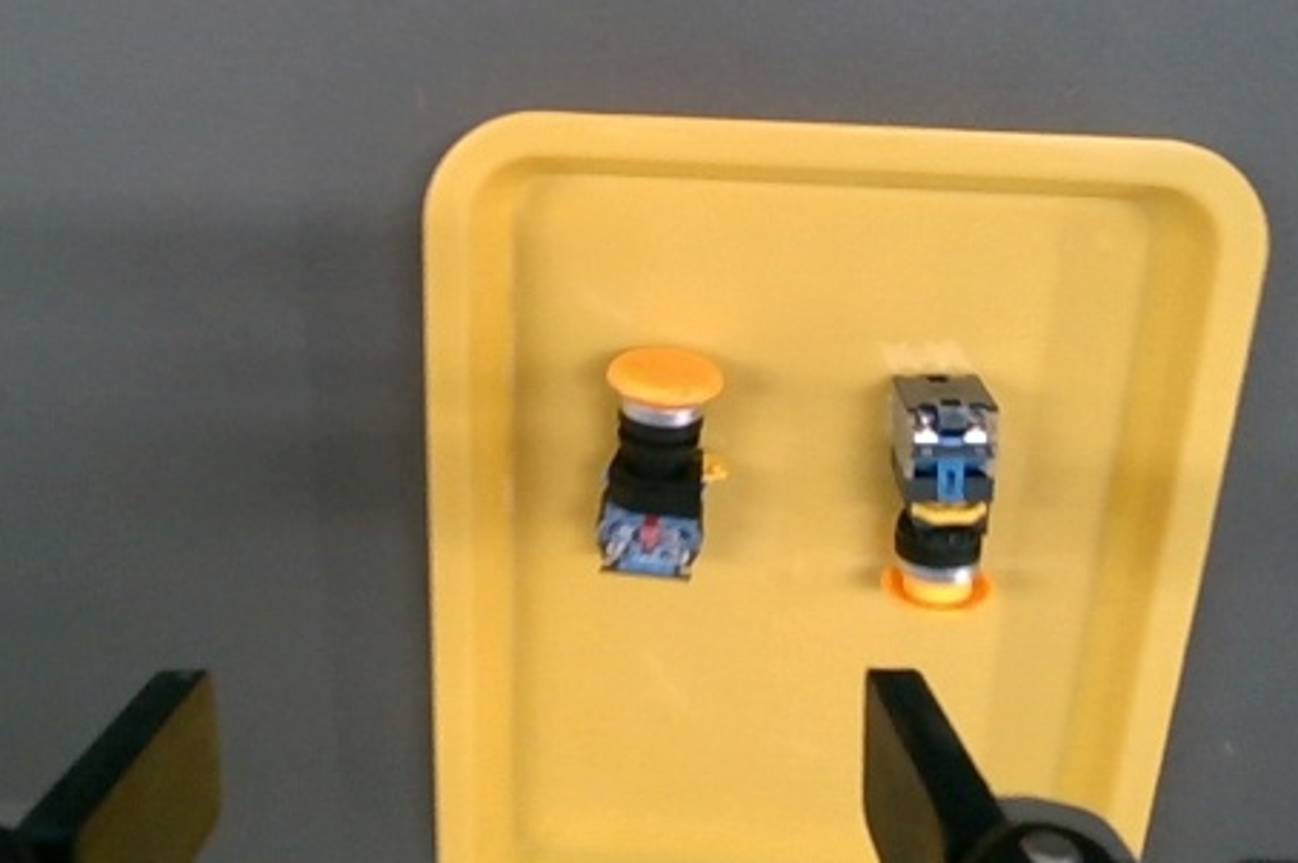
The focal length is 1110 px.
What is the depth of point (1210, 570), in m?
0.406
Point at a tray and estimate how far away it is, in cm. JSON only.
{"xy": [813, 832], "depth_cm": 45.3}
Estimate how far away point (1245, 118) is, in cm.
36.1
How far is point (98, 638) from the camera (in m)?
0.458
